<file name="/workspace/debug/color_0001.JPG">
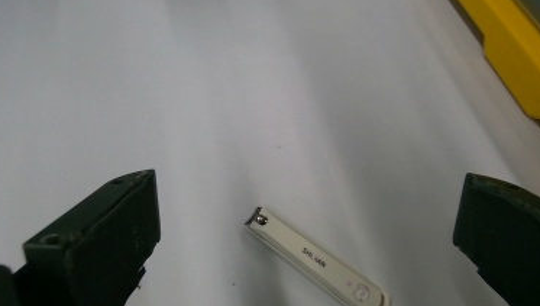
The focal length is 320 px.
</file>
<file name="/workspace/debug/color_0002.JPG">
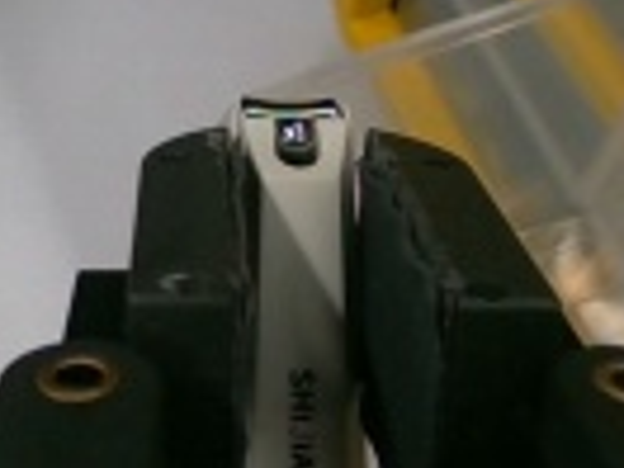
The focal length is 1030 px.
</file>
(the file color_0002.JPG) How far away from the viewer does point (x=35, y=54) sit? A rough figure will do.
Roughly 369mm from the viewpoint.
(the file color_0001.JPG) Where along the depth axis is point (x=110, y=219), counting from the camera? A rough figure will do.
Depth: 69mm.
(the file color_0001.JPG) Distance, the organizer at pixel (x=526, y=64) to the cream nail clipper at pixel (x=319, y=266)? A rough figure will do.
That's roughly 161mm.
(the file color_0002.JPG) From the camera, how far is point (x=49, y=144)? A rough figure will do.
The camera is 353mm from point (x=49, y=144).
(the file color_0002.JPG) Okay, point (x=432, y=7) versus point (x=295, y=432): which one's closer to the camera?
Point (x=295, y=432) is in front.
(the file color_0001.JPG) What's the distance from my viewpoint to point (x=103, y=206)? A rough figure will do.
That's 71mm.
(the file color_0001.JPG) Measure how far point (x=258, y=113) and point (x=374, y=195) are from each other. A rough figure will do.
Straight line: 78mm.
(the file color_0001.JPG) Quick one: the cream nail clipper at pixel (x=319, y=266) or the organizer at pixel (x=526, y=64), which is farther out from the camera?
It would be the organizer.
